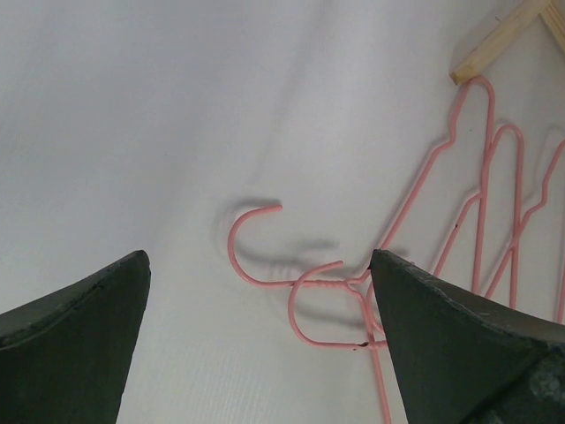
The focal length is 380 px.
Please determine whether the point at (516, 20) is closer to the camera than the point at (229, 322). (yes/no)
no
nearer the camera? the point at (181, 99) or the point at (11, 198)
Checking the point at (181, 99) against the point at (11, 198), the one with less depth is the point at (11, 198).
